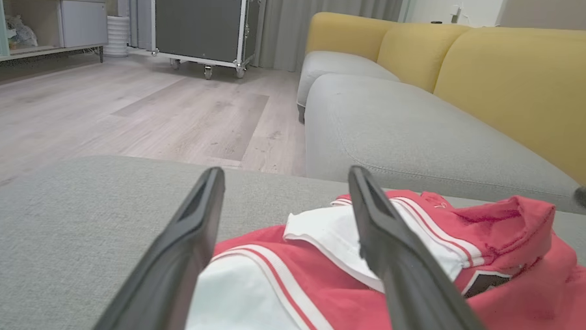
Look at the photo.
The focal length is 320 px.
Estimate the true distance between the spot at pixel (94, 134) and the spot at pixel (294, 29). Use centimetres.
258.2 cm

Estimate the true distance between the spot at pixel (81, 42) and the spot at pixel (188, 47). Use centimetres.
75.5 cm

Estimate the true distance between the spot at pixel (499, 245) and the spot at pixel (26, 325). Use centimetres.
32.6 cm

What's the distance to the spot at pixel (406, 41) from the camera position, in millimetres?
2010 mm

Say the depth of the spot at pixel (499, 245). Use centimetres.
22.9 cm

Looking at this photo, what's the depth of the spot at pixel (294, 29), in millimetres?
3352 mm

